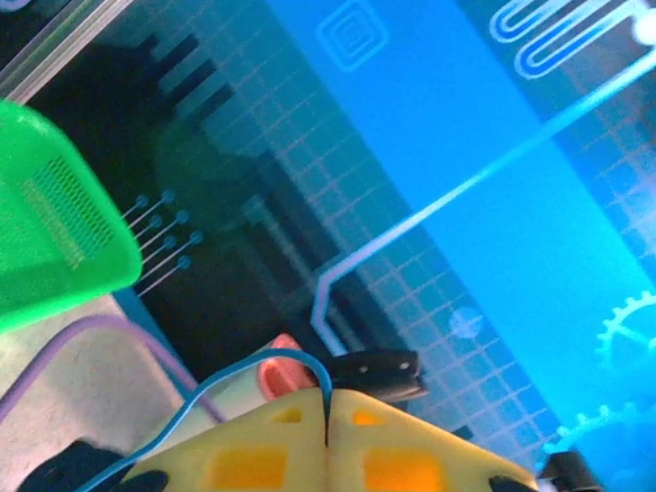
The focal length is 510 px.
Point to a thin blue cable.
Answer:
(202,391)

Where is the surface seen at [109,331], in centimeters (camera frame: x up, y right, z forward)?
(-11.3, -28.7, 66.5)

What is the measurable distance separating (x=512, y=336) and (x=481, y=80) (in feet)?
1.088

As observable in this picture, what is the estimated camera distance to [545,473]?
1.122ft

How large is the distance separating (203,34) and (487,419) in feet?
2.148

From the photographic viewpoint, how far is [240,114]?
699 millimetres

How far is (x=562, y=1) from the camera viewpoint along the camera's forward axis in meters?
0.593

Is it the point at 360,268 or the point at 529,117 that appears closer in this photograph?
the point at 529,117

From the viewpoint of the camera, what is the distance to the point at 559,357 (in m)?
0.665

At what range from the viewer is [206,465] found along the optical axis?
2.61 inches

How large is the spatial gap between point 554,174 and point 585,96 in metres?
0.098

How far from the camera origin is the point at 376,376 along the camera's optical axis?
57.5 cm

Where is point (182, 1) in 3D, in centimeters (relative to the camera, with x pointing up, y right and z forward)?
(33.8, -20.1, 68.9)

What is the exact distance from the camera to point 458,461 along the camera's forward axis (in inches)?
2.65

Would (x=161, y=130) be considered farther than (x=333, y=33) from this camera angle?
Yes

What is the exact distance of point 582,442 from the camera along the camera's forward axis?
2.226ft

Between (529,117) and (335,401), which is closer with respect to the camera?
(335,401)

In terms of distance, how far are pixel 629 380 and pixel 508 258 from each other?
0.708 ft
